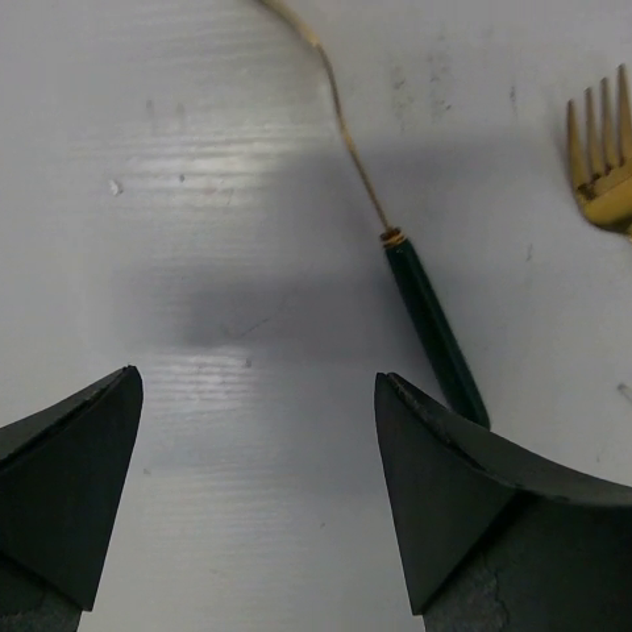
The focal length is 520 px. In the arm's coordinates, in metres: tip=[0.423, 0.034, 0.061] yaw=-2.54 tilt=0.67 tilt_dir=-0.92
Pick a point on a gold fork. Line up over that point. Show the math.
Gold fork: pixel (610, 171)
Spot straight below the gripper: (266, 338)
Offset right in the image: about 0.117 m
Offset up in the image: about 0.063 m
Image right, in the arm's axes = (cos(yaw), sin(yaw)) = (cos(-2.54), sin(-2.54)) = (-0.824, -0.566)
Image up, in the arm's axes = (-sin(yaw), cos(yaw)) = (0.566, -0.824)
Move = offset right * image right + offset up * image up = 0.117 * (-0.824, -0.566) + 0.063 * (0.566, -0.824) = (-0.061, -0.118) m
Goal = tip + move = (0.423, 0.034) + (-0.061, -0.118) = (0.362, -0.084) m
Distance to move = sqrt((-0.061)^2 + (-0.118)^2) = 0.133 m
Lined up before the move (within 0.02 m)? 0.133 >= 0.02, so no
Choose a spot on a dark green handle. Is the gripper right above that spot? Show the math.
Dark green handle: pixel (436, 329)
Spot straight below the gripper: (266, 338)
Offset right in the image: about 0.061 m
Offset up in the image: about 0.006 m
Image right, in the arm's axes = (cos(yaw), sin(yaw)) = (cos(-2.54), sin(-2.54)) = (-0.824, -0.566)
Image up, in the arm's axes = (-sin(yaw), cos(yaw)) = (0.566, -0.824)
Move = offset right * image right + offset up * image up = 0.061 * (-0.824, -0.566) + 0.006 * (0.566, -0.824) = (-0.047, -0.039) m
Goal = tip + move = (0.423, 0.034) + (-0.047, -0.039) = (0.376, -0.005) m
Distance to move = sqrt((-0.047)^2 + (-0.039)^2) = 0.061 m
Lined up (within 0.02 m)? 0.061 >= 0.02, so no
